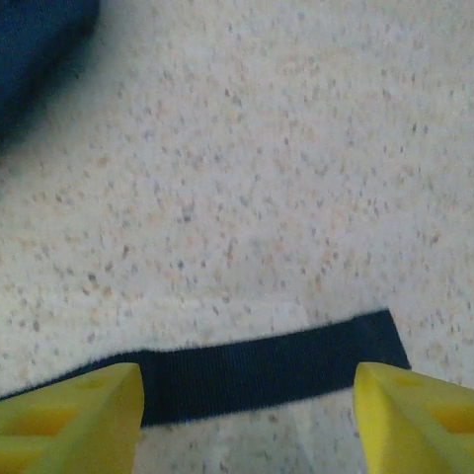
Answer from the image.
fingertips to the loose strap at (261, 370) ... 2 inches.
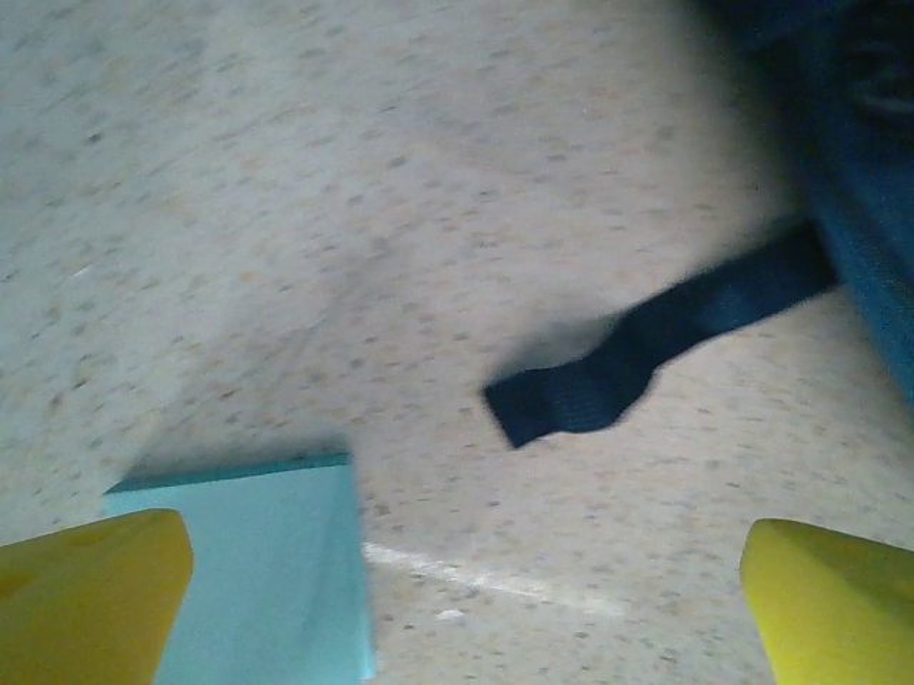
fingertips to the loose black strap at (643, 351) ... 5 inches.
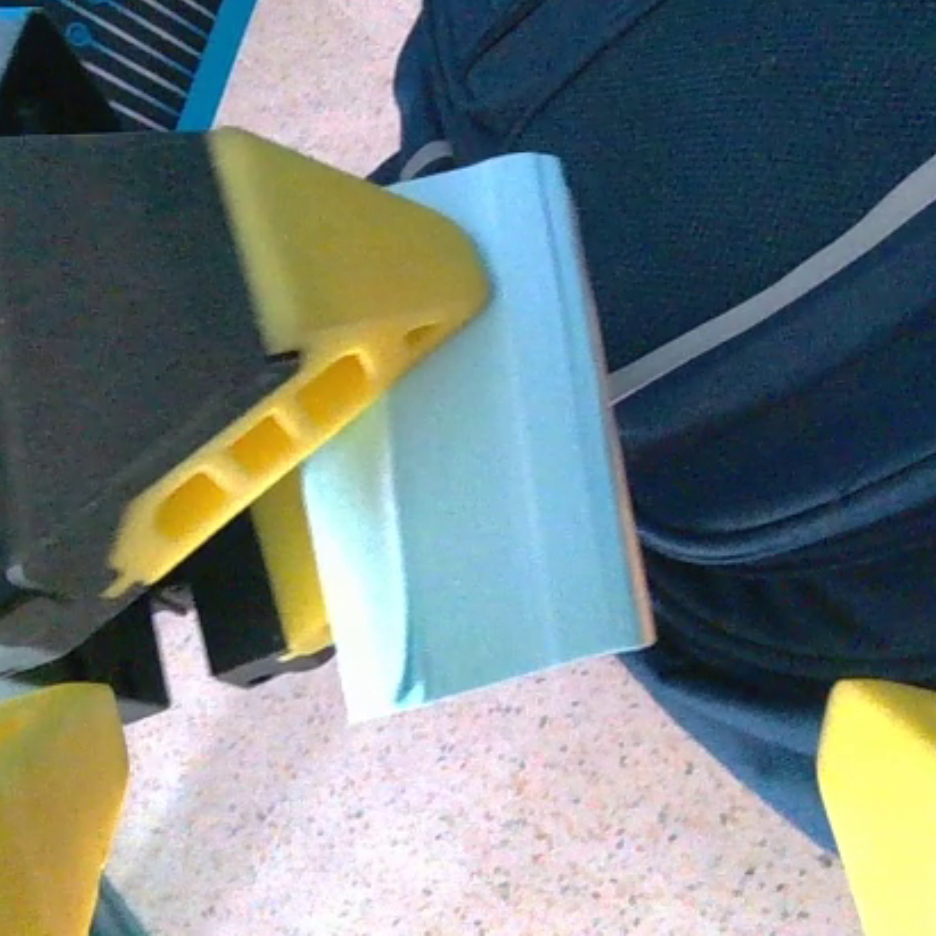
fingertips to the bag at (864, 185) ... 6 inches.
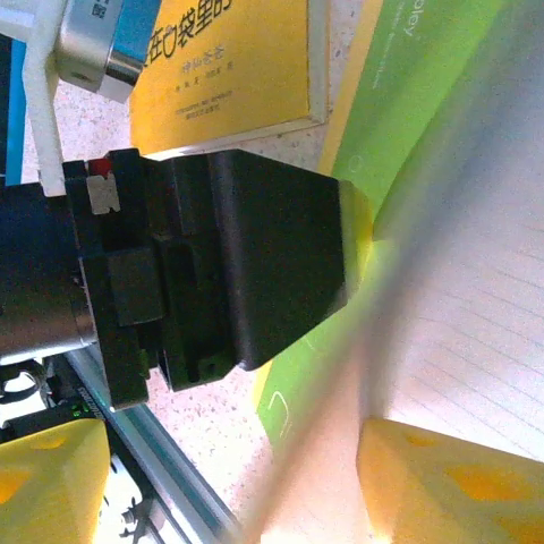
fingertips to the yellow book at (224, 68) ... 7 inches.
